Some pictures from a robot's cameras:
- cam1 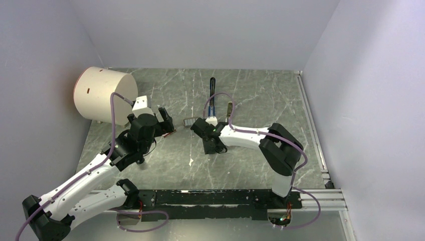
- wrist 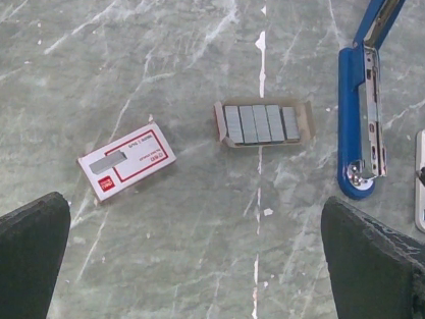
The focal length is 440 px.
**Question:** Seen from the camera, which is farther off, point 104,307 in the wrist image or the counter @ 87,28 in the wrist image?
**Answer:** The counter @ 87,28 in the wrist image.

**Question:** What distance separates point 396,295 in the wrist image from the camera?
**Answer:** 9.0 cm.

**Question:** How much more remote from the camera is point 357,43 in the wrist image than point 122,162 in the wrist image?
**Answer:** 8.9 cm.

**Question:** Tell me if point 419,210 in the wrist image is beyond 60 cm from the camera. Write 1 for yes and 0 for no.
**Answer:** 0

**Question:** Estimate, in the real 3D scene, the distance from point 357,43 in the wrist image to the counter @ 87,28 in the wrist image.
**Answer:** 25.7 cm.

